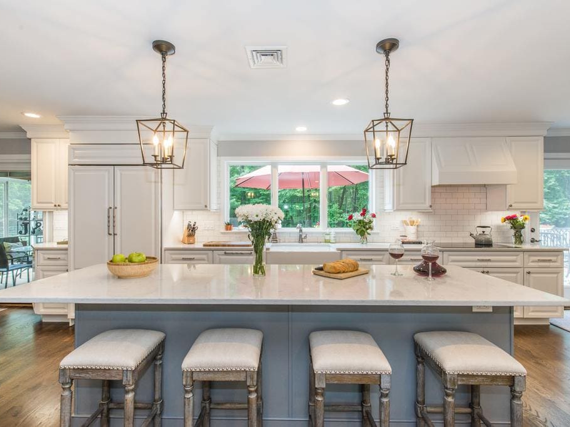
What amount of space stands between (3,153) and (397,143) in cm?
535

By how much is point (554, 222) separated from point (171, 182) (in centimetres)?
535

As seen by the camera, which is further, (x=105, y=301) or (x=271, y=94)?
(x=271, y=94)

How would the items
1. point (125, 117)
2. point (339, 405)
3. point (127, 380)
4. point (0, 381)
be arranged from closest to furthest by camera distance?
1. point (127, 380)
2. point (339, 405)
3. point (0, 381)
4. point (125, 117)

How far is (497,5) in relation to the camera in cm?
173

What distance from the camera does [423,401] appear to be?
184 cm

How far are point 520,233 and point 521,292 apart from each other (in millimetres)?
2982

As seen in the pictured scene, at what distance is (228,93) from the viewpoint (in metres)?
2.96

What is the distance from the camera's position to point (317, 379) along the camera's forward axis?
1.51m

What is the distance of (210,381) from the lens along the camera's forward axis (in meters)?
1.91

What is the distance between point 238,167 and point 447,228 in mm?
3148

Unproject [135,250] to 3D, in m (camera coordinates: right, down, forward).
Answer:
(-1.80, 0.44, 3.72)

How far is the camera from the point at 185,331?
6.39 ft

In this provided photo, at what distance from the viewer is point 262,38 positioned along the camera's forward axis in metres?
2.04

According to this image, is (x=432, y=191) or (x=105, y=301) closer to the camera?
(x=105, y=301)

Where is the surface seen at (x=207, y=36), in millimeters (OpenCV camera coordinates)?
(-501, -1139, 2003)

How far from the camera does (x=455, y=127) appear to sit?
3.99 metres

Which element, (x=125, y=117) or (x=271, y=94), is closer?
(x=271, y=94)

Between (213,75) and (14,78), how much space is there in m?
1.68

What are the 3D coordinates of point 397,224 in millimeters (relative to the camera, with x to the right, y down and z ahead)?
(1613, 156, 4529)

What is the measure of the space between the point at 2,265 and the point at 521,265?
710 cm

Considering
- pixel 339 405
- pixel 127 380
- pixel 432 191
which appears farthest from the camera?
pixel 432 191

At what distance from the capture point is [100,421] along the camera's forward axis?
1900 millimetres
